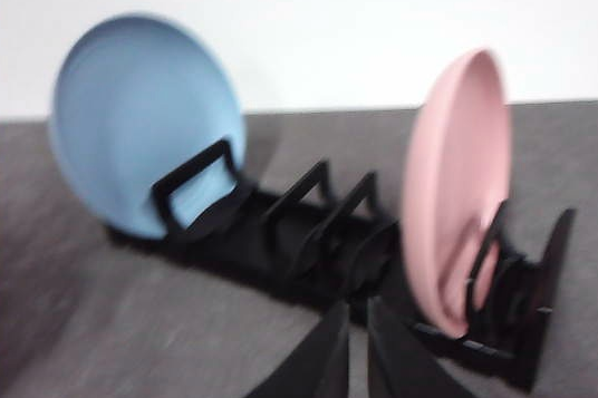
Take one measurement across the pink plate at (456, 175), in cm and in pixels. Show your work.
Physical span ≈ 18.4 cm
Edges: (442, 330), (468, 54)
Span in pixels = √((468 - 442)² + (330 - 54)²) = 277 px
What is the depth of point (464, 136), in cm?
40.1
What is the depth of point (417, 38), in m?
0.699
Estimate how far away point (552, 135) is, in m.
0.668
